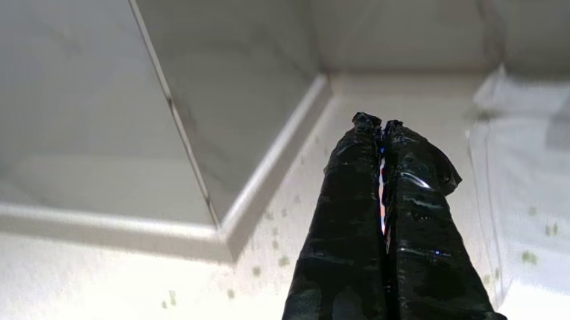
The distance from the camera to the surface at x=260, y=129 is 65.7 cm.
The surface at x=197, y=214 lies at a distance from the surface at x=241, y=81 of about 17.0 cm.
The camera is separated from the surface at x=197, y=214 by 56.6 cm.
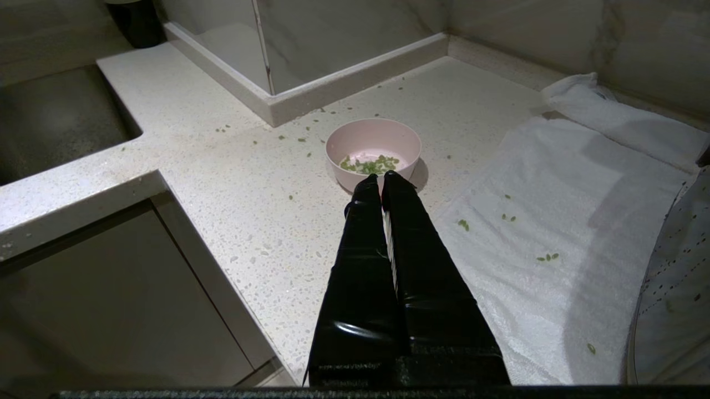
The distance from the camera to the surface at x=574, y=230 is 39.1 cm.
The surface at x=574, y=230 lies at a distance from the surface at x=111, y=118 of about 96.2 cm.
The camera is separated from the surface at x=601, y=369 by 28.4 cm.
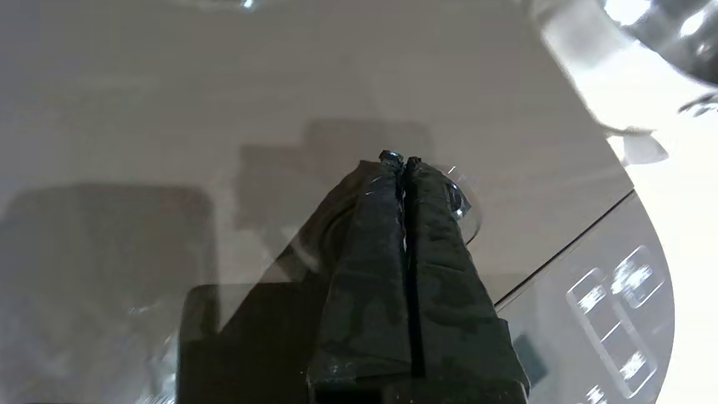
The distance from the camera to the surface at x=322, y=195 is 16.3 cm.
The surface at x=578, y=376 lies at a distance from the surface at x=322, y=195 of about 12.2 cm.
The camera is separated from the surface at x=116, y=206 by 14.9 cm.
